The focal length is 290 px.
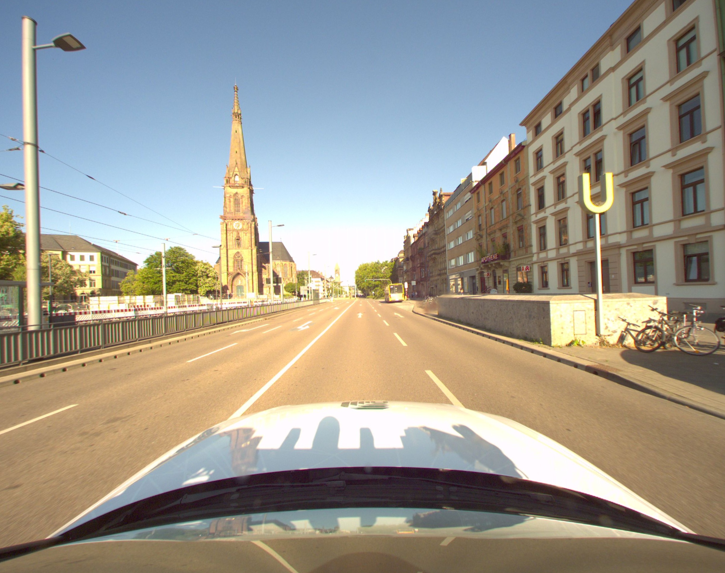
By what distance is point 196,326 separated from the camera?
1429 centimetres

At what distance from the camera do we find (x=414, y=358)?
699 cm

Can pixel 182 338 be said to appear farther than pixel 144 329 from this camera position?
Yes

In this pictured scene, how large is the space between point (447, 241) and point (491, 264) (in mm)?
20408

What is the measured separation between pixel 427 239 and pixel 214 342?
56.3 m

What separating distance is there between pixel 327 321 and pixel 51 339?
38.2 ft

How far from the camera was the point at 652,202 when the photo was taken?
52.5 feet

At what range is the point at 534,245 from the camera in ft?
87.6

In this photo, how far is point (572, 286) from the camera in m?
22.0

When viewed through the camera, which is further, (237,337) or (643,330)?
(237,337)

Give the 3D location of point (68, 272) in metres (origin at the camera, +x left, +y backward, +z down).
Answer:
(75.68, -73.43, -3.64)

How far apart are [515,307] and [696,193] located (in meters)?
13.7

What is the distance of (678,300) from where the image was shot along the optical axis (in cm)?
1473

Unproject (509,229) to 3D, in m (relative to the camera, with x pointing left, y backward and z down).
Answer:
(-15.70, -31.03, -6.00)

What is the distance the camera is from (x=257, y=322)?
68.5ft

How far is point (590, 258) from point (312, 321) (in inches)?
769

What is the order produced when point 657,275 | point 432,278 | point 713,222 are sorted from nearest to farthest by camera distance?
point 713,222
point 657,275
point 432,278

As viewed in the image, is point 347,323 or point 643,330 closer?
point 643,330

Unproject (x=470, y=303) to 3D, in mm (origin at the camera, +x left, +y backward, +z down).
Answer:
(-4916, -13167, 760)

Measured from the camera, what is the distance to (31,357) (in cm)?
713

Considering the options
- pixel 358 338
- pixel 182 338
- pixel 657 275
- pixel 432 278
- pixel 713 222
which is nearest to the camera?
pixel 358 338

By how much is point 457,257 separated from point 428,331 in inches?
1511

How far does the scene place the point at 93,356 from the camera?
8.61 metres
